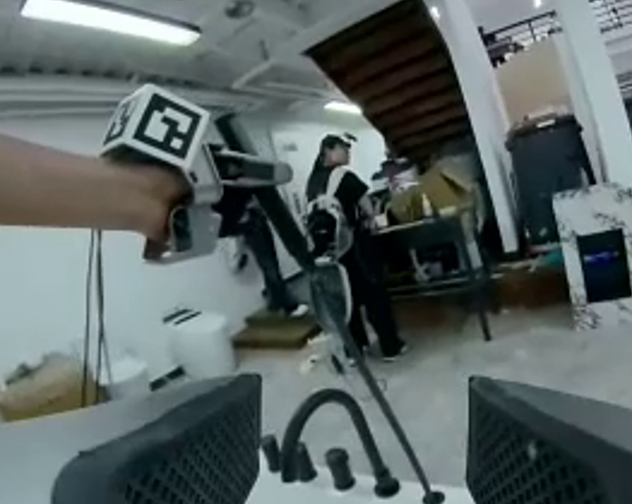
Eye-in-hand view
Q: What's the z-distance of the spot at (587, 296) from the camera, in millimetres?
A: 1837 mm.
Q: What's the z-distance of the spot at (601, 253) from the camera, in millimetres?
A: 1734 mm.
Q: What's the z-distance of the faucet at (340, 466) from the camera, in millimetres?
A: 723 mm.
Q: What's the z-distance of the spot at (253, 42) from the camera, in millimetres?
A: 3214 mm.
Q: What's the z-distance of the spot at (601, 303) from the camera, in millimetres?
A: 1793 mm.
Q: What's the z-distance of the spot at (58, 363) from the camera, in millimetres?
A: 2174 mm.
